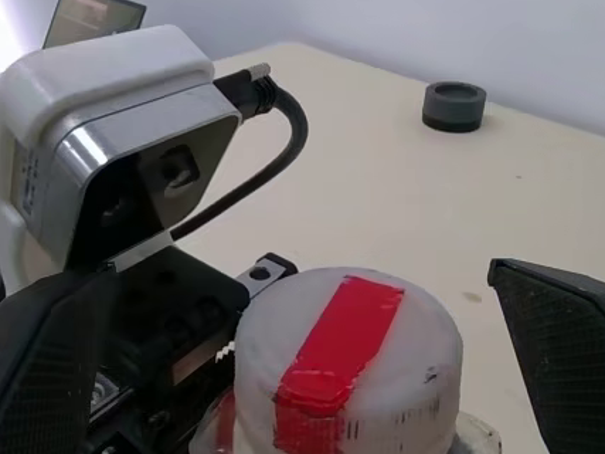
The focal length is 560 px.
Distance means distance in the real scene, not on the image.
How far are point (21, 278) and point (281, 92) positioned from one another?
83mm

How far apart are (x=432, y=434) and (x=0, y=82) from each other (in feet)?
0.33

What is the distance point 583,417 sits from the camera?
0.262ft

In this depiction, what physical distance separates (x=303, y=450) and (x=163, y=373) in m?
0.05

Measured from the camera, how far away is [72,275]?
8.5cm

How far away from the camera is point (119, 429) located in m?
0.12

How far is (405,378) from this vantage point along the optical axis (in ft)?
0.29

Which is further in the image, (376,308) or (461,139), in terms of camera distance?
(461,139)

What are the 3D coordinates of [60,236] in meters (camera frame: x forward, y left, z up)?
(0.111, 0.050, -0.002)

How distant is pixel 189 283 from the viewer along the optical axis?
0.472 ft

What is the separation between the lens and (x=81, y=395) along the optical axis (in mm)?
79

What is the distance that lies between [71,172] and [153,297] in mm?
50

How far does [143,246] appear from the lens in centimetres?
13.8

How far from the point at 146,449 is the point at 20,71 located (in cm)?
8.1

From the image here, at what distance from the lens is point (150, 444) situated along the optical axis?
12.1 centimetres

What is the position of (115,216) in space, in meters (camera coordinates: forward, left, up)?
(0.114, 0.039, 0.002)

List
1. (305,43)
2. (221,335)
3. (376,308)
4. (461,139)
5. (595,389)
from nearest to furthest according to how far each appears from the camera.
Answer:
1. (595,389)
2. (376,308)
3. (221,335)
4. (461,139)
5. (305,43)

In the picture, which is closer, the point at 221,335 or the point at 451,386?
the point at 451,386

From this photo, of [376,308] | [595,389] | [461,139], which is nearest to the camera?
[595,389]

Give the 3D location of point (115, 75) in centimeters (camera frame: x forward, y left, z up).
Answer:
(10.5, 3.6, 2.9)

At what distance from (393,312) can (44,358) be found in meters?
0.06

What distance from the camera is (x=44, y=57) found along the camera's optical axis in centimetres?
10.1
